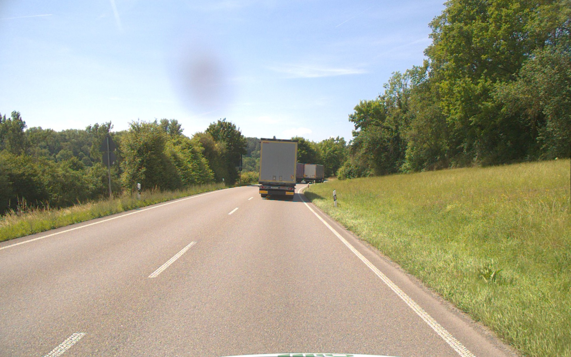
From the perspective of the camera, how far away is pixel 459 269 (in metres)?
7.24

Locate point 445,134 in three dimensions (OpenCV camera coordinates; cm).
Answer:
(1689, -420, 5204)

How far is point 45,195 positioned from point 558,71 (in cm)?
5499

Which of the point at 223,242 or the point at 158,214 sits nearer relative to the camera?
the point at 223,242

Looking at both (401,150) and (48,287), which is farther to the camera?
(401,150)

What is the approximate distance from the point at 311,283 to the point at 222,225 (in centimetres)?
835

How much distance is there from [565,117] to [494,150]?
15.3 meters

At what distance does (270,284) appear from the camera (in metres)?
6.87

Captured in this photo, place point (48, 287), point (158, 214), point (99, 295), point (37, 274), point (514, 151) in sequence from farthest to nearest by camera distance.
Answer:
point (514, 151)
point (158, 214)
point (37, 274)
point (48, 287)
point (99, 295)

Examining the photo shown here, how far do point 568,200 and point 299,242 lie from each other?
6657 mm

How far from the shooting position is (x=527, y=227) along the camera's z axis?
1062 cm

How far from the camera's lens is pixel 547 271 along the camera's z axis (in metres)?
7.91

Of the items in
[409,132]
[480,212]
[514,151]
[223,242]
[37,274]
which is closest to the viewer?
[37,274]

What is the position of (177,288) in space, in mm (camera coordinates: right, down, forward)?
(-1543, 1466, 6561)

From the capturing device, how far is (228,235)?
12514mm

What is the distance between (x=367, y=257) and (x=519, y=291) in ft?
13.3

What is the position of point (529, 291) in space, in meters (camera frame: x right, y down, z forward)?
(2.91, 1.34, 5.85)

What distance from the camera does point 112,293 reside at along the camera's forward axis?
20.4 feet

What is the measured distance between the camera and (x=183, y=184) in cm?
3778

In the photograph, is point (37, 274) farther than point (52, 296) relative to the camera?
Yes

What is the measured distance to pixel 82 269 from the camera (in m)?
7.68

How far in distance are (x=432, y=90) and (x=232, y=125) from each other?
2816 centimetres

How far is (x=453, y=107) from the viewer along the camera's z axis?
43.8 meters
